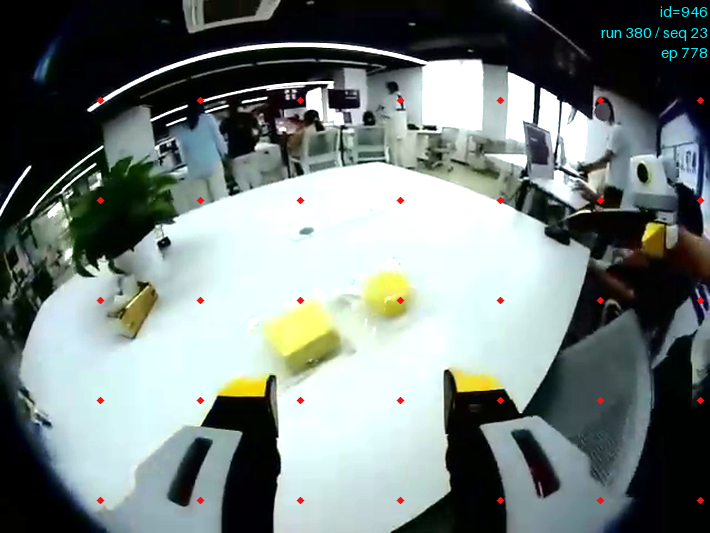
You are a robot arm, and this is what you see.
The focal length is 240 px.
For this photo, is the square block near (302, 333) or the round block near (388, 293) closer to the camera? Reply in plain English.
Measured from the camera, the closer of the square block near (302, 333) and the round block near (388, 293) is the square block.
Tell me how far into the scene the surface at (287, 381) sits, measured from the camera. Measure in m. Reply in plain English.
The camera depth at the surface at (287, 381) is 0.277 meters.
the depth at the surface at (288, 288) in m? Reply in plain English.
The surface at (288, 288) lies at roughly 0.429 meters from the camera.
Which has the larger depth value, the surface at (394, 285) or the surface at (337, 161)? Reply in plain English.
Checking the surface at (394, 285) against the surface at (337, 161), the farther from the camera turns out to be the surface at (337, 161).
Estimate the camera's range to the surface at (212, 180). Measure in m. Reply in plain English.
The distance between the lens and the surface at (212, 180) is 2.105 meters.
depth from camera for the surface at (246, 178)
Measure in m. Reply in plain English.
The camera depth at the surface at (246, 178) is 2.547 meters.
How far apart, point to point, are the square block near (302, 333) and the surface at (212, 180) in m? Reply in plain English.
The square block near (302, 333) and the surface at (212, 180) sit about 2.602 meters from each other.
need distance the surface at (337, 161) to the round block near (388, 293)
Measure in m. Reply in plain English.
Going straight from the surface at (337, 161) to the round block near (388, 293) covers 2.748 meters.
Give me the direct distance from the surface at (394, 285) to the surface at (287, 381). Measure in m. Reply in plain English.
The 3D distance between the surface at (394, 285) and the surface at (287, 381) comes to 0.218 meters.
